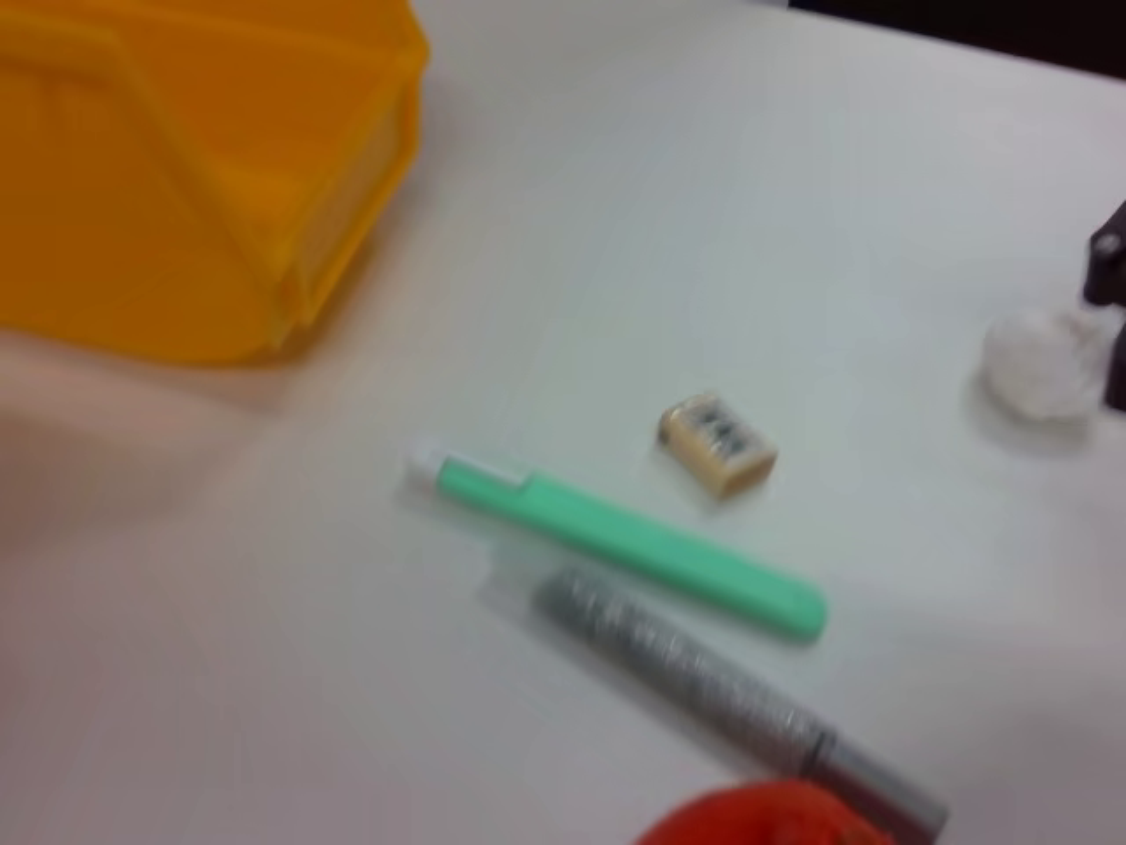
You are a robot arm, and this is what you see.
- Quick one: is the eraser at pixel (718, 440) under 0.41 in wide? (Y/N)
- N.
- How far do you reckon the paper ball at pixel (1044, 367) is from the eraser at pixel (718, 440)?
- Roughly 0.119 m in a straight line.
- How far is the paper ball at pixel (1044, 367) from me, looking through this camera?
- About 0.360 m.
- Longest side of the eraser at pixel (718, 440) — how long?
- Somewhere around 0.035 m.
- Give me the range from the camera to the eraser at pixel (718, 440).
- Estimated at 0.330 m.
